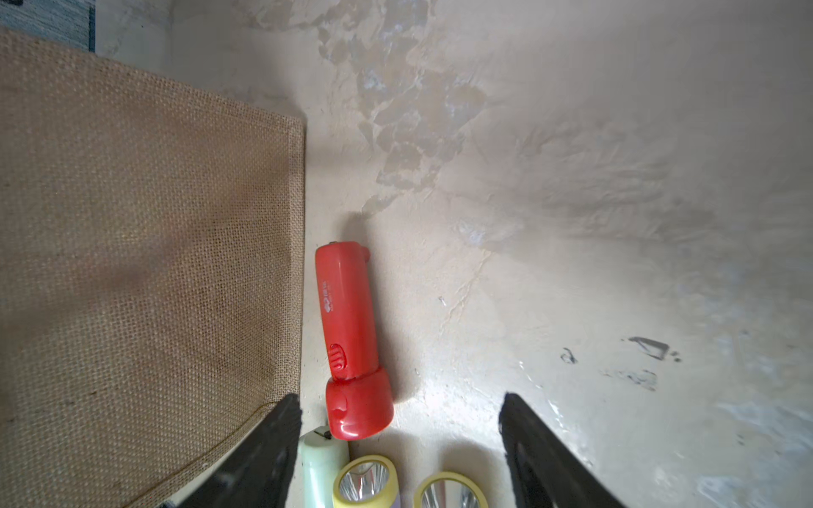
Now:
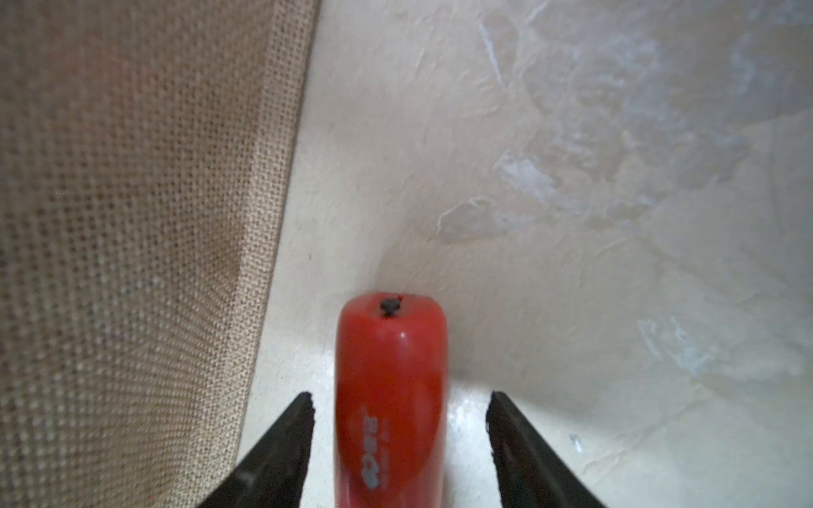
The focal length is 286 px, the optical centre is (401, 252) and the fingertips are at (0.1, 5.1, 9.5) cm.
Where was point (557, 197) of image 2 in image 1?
[400, 183]
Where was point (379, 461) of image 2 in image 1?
[329, 299]
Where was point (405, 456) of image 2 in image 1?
[338, 296]
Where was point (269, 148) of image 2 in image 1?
[295, 202]
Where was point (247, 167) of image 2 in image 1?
[287, 212]
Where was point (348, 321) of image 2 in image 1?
[317, 252]
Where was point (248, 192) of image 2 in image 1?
[289, 223]
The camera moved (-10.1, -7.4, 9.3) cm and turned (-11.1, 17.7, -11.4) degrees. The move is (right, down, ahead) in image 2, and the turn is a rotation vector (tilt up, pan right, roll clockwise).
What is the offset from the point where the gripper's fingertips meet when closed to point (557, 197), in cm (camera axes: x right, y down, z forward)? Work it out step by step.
Match in image 1: (400, 183)
Lens distortion: small
Without the rotation = (400, 183) rotated by (11.1, -17.7, 11.4) degrees = (327, 108)
Shift in x = 327 - 557 = -230 px
Pixels from centre = 327 - 401 = -74 px
Depth = (focal length · move right - pixels from centre · move ahead) / shift = (286 · (-10.1) - (-74) · 9.3) / (-230) = (-2888.6 - (-688.2)) / (-230) = -2200.4 / (-230) = 9.6 cm
Right of the camera = (x - centre x) · depth / focal length = (557 - 401) · 9.6 / 286 = 5.2 cm
Down from the camera = (y - centre y) · depth / focal length = (197 - 252) · 9.6 / 286 = -1.8 cm
From the fingertips = (right, down, depth) - fingertips = (5.2, -1.8, 9.6) - (0.1, 5.1, 9.5) = (5.1, -6.9, 0.1) cm
Would closing now pinch that exact spot? no
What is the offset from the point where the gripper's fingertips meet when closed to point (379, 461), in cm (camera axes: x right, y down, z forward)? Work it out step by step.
Match in image 1: (329, 299)
Lens distortion: small
Without the rotation = (329, 299) rotated by (11.1, -17.7, 11.4) degrees = (221, 219)
Shift in y = 219 - 461 = -242 px
Pixels from centre = 219 - 252 = -33 px
Depth = (focal length · move down - pixels from centre · move ahead) / shift = (286 · (-7.4) - (-33) · 9.3) / (-242) = (-2116.4 - (-306.9)) / (-242) = -1809.5 / (-242) = 7.5 cm
Right of the camera ≈ -0.6 cm
Down from the camera ≈ 5.1 cm
From the fingertips = (right, down, depth) - fingertips = (-0.6, 5.1, 7.5) - (0.1, 5.1, 9.5) = (-0.7, 0.0, -2.0) cm
Would closing now pinch that exact spot? yes
